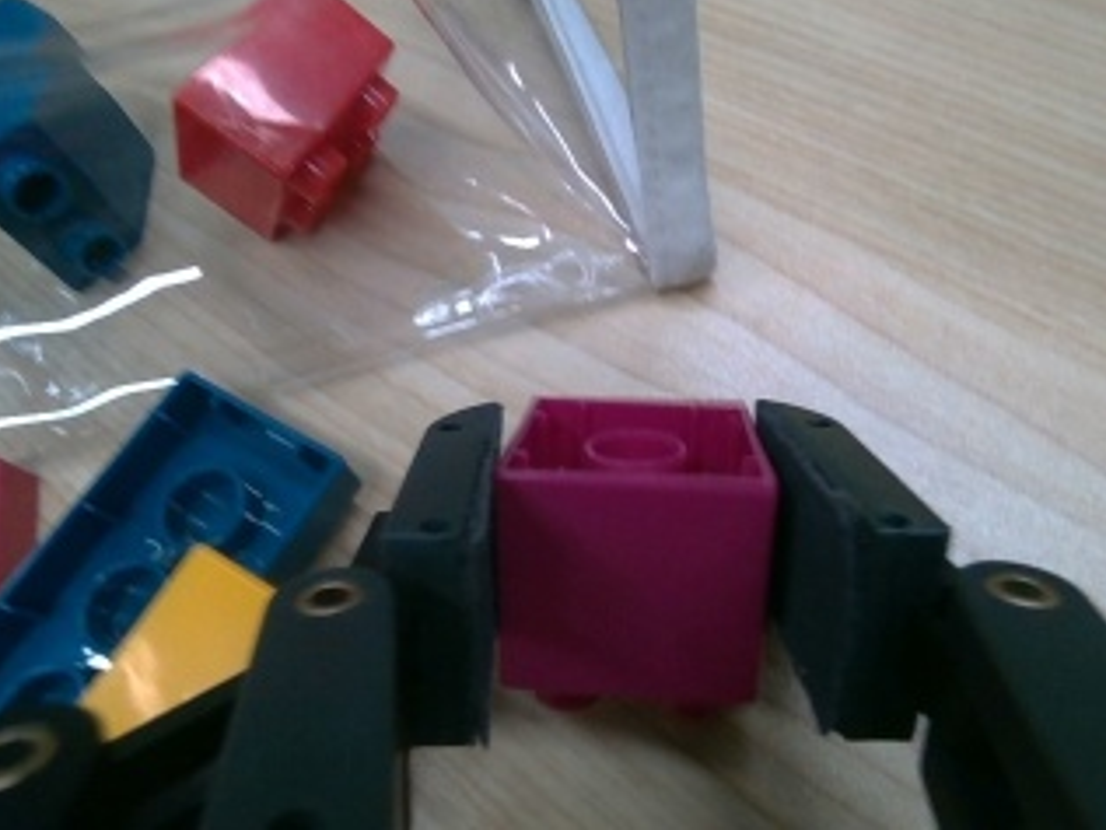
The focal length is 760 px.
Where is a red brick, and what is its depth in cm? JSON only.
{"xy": [285, 103], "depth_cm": 11.4}
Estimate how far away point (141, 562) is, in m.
0.104
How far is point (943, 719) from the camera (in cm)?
6.4
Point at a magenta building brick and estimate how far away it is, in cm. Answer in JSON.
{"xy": [635, 551], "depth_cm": 7.5}
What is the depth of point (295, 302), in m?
0.135
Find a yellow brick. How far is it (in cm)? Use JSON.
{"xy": [180, 649], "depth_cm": 7.8}
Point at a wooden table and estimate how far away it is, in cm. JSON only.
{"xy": [1048, 253], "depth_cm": 12.7}
